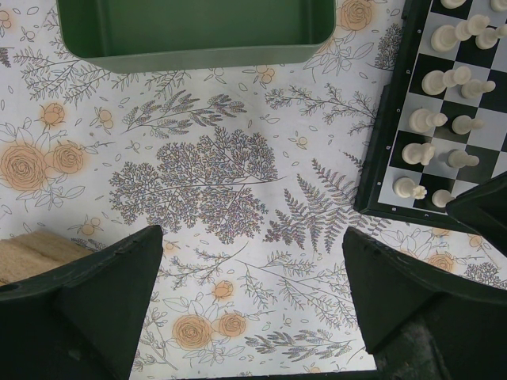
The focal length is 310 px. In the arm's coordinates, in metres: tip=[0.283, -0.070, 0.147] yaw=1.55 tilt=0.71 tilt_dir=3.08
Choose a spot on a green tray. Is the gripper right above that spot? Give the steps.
Green tray: pixel (122, 36)
Going straight down, the gripper lands at: (246, 190)
Offset right in the image ~ -0.105 m
Offset up in the image ~ 0.131 m
Image right, in the arm's axes = (cos(yaw), sin(yaw)) = (cos(1.55), sin(1.55)) = (0.021, 1.000)
Image up, in the arm's axes = (-sin(yaw), cos(yaw)) = (-1.000, 0.021)
Move = offset right * image right + offset up * image up = -0.105 * (0.021, 1.000) + 0.131 * (-1.000, 0.021) = (-0.133, -0.102) m
Goal = tip + move = (0.283, -0.070) + (-0.133, -0.102) = (0.150, -0.172) m
Length of the move = sqrt((-0.133)**2 + (-0.102)**2) = 0.168 m
Lined up (within 0.02 m)? 0.168 >= 0.02, so no
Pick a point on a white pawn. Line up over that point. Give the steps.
White pawn: pixel (405, 188)
Going straight down, the gripper lands at: (246, 190)
Offset right in the image ~ 0.137 m
Offset up in the image ~ 0.007 m
Image right, in the arm's axes = (cos(yaw), sin(yaw)) = (cos(1.55), sin(1.55)) = (0.021, 1.000)
Image up, in the arm's axes = (-sin(yaw), cos(yaw)) = (-1.000, 0.021)
Move = offset right * image right + offset up * image up = 0.137 * (0.021, 1.000) + 0.007 * (-1.000, 0.021) = (-0.004, 0.137) m
Goal = tip + move = (0.283, -0.070) + (-0.004, 0.137) = (0.279, 0.067) m
Length of the move = sqrt((-0.004)**2 + 0.137**2) = 0.137 m
Already lined up (within 0.02 m)? 0.137 >= 0.02, so no
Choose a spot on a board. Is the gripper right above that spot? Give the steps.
Board: pixel (404, 95)
Going straight down, the gripper lands at: (246, 190)
Offset right in the image ~ 0.131 m
Offset up in the image ~ 0.085 m
Image right, in the arm's axes = (cos(yaw), sin(yaw)) = (cos(1.55), sin(1.55)) = (0.021, 1.000)
Image up, in the arm's axes = (-sin(yaw), cos(yaw)) = (-1.000, 0.021)
Move = offset right * image right + offset up * image up = 0.131 * (0.021, 1.000) + 0.085 * (-1.000, 0.021) = (-0.082, 0.133) m
Goal = tip + move = (0.283, -0.070) + (-0.082, 0.133) = (0.201, 0.063) m
Length of the move = sqrt((-0.082)**2 + 0.133**2) = 0.156 m
Lined up (within 0.02 m)? 0.156 >= 0.02, so no
